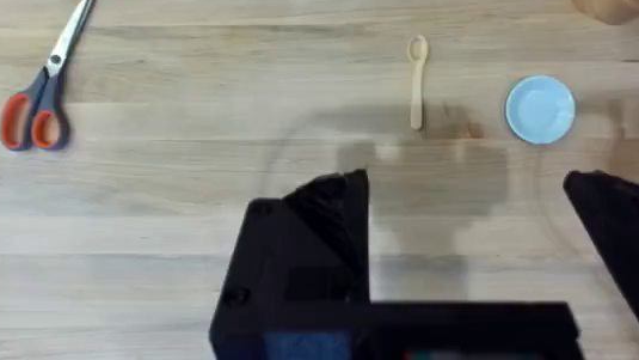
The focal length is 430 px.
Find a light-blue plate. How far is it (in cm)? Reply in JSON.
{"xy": [541, 110], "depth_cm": 50.9}
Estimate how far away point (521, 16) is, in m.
0.516
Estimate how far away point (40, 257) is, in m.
0.527
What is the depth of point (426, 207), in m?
0.517
